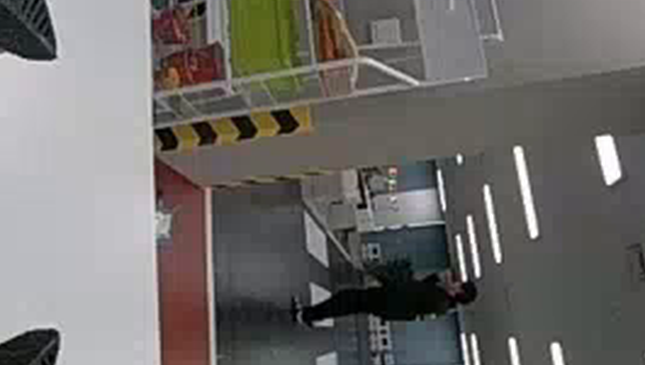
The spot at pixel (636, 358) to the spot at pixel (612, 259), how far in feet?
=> 2.5 ft
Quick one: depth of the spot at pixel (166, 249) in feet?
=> 9.0 ft
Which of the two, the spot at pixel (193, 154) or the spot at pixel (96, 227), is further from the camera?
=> The spot at pixel (193, 154)
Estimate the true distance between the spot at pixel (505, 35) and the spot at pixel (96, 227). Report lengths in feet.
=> 7.0 ft
